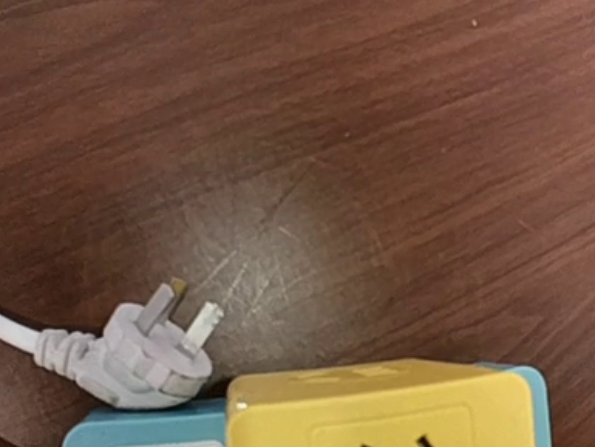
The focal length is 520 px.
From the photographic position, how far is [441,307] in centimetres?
19.2

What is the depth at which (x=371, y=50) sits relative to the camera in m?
0.210

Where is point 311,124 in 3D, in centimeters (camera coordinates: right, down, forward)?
(0.5, -3.8, 19.7)

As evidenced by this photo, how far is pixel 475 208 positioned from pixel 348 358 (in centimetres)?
8.0

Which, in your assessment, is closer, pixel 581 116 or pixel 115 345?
pixel 115 345

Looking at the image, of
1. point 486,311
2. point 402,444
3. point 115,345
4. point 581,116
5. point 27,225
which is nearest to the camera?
point 402,444

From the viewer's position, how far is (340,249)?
0.189 m

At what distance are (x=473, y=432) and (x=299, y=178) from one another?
0.123m

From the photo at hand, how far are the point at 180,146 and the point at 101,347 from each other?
7.7 cm

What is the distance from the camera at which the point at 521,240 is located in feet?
0.673

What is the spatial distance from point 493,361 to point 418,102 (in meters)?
0.111

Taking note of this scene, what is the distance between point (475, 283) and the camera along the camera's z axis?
0.646 ft

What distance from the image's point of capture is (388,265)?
0.192 metres

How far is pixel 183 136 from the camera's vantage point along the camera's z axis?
0.187m

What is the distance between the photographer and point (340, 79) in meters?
0.204

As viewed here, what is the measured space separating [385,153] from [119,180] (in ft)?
0.332

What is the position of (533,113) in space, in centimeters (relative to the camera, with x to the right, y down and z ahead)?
(10.9, -5.2, 22.0)

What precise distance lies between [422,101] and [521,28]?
0.256 ft

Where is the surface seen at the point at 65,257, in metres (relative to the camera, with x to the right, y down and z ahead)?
(-0.081, 0.011, 0.170)

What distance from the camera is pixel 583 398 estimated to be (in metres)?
0.196

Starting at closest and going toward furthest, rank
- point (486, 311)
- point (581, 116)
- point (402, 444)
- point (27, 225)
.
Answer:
point (402, 444) → point (27, 225) → point (486, 311) → point (581, 116)

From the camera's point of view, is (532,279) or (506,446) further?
(532,279)

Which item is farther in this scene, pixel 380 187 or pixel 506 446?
pixel 380 187
